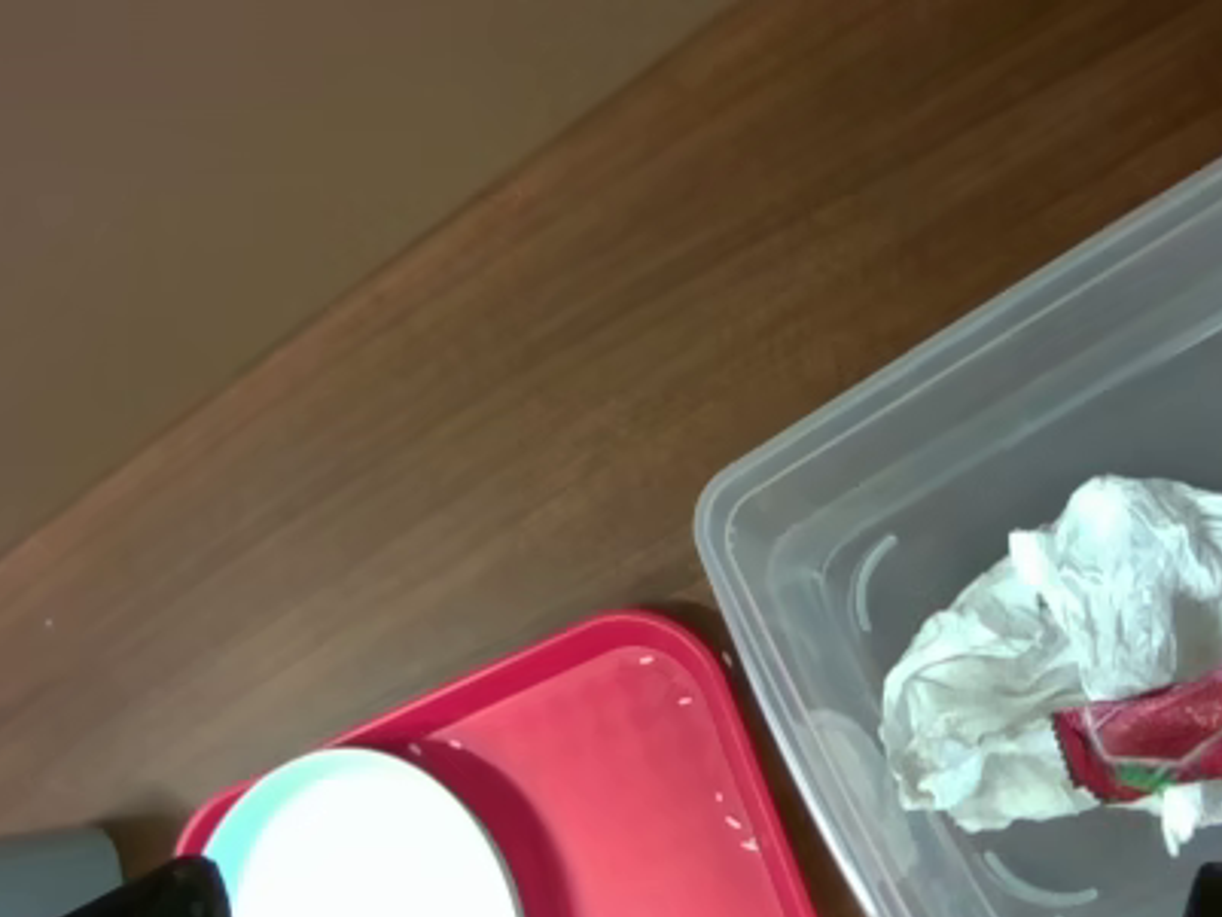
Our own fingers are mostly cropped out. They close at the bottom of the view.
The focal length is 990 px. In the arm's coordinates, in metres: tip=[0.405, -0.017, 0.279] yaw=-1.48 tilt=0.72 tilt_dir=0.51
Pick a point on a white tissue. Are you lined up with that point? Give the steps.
White tissue: at (1171, 574)
Going straight down, the gripper lands at: (967, 805)
Error right in the image ≈ 0.070 m
Error up in the image ≈ 0.074 m
Image right, in the arm's axes = (cos(yaw), sin(yaw)) = (cos(-1.48), sin(-1.48)) = (0.091, -0.996)
Image up, in the arm's axes = (-sin(yaw), cos(yaw)) = (0.996, 0.091)
Move = error right × image right + error up × image up = 0.070 × (0.091, -0.996) + 0.074 × (0.996, 0.091) = (0.080, -0.063) m
New position = tip + move = (0.405, -0.017) + (0.080, -0.063) = (0.485, -0.080) m
Length of the move = √(0.080² + (-0.063)²) = 0.102 m
Lined up (within 0.02 m)? 0.102 ≥ 0.02, so no
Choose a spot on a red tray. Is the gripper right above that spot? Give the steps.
Red tray: at (580, 741)
Going straight down, the gripper lands at: (967, 805)
Error right in the image ≈ -0.159 m
Error up in the image ≈ 0.021 m
Image right, in the arm's axes = (cos(yaw), sin(yaw)) = (cos(-1.48), sin(-1.48)) = (0.091, -0.996)
Image up, in the arm's axes = (-sin(yaw), cos(yaw)) = (0.996, 0.091)
Move = error right × image right + error up × image up = -0.159 × (0.091, -0.996) + 0.021 × (0.996, 0.091) = (0.006, 0.160) m
New position = tip + move = (0.405, -0.017) + (0.006, 0.160) = (0.411, 0.143) m
Length of the move = √(0.006² + 0.160²) = 0.160 m
Lined up (within 0.02 m)? 0.160 ≥ 0.02, so no
